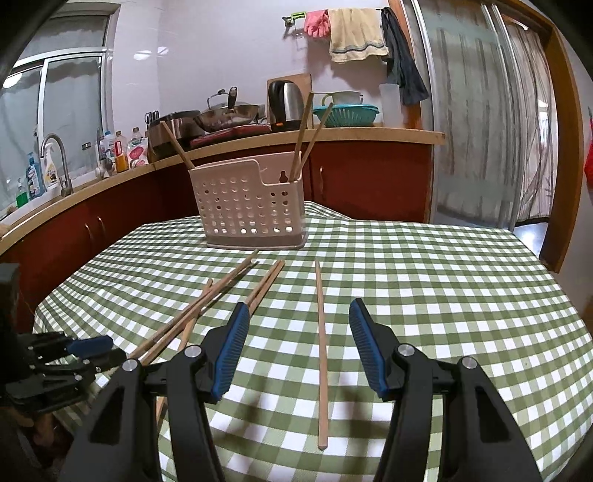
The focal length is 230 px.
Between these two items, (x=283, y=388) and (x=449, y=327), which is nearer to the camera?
(x=283, y=388)

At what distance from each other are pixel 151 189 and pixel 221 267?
822 mm

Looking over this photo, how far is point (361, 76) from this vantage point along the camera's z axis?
88.9cm

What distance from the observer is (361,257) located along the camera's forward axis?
0.320 m

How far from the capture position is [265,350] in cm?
19.2

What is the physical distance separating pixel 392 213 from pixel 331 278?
48.7cm

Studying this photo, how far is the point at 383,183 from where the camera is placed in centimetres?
63.3

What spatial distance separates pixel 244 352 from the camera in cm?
19.1

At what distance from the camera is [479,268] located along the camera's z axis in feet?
0.837

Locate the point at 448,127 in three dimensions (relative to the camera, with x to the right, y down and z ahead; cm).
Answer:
(95.5, -78.3, 105.8)

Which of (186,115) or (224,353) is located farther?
(186,115)

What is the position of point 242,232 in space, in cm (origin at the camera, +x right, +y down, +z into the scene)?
(-9.1, -2.9, 36.3)

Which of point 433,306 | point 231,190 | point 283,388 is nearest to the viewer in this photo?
point 283,388

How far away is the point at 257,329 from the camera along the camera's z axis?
0.713ft

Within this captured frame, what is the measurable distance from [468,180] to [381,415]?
161.6cm

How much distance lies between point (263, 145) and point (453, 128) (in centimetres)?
125.2

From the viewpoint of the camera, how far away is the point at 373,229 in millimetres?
398

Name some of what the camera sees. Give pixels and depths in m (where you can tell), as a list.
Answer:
- single chopstick (322, 347): 0.189 m
- wooden counter (259, 140): 0.660 m
- sliding door (482, 129)
- kettle (285, 105): 0.731 m
